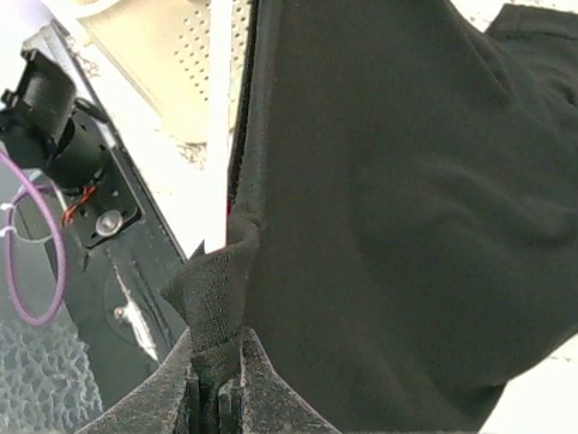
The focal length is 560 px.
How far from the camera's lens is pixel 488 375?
14.20 inches

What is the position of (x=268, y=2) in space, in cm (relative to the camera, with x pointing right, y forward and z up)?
(-0.8, 19.8, 7.4)

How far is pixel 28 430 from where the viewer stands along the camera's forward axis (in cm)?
47.5

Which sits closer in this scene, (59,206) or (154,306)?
(154,306)

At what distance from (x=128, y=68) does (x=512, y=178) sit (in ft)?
1.024

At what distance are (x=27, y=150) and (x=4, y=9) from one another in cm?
33.1

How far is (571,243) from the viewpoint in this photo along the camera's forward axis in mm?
386

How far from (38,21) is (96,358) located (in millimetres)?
510

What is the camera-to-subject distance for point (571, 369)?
0.380 metres

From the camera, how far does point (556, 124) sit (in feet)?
1.396

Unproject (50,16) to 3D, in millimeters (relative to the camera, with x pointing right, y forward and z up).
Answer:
(-331, 764, 277)

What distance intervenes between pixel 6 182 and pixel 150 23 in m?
0.330

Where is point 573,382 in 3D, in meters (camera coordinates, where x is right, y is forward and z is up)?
(0.190, 0.376, -0.111)

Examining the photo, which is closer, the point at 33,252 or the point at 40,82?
the point at 40,82

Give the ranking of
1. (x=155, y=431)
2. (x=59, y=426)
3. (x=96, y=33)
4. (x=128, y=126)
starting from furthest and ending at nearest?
(x=128, y=126)
(x=59, y=426)
(x=96, y=33)
(x=155, y=431)

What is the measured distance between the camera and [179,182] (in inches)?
22.23

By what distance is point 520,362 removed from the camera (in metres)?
0.370

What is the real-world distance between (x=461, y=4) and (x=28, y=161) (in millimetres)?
441

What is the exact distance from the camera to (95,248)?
0.553m

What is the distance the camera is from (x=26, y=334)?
0.528 m

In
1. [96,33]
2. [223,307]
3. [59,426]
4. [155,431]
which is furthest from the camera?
[59,426]

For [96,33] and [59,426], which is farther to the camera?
[59,426]
